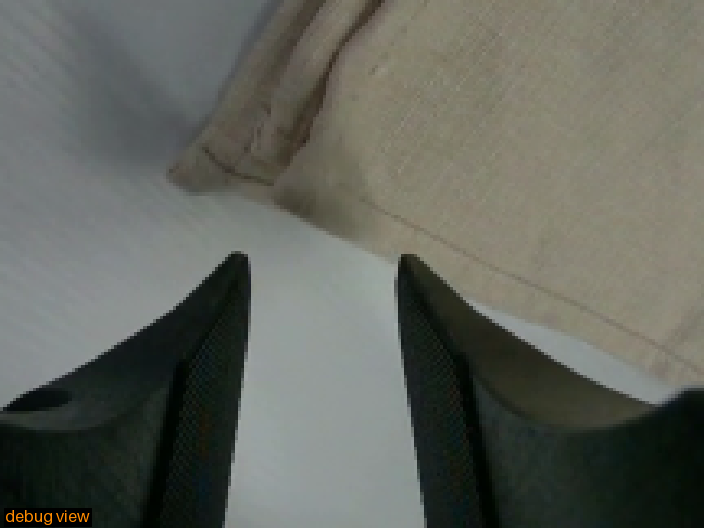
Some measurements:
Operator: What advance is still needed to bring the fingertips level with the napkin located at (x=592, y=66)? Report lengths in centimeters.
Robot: 4.2
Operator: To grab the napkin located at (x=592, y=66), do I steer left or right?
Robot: right
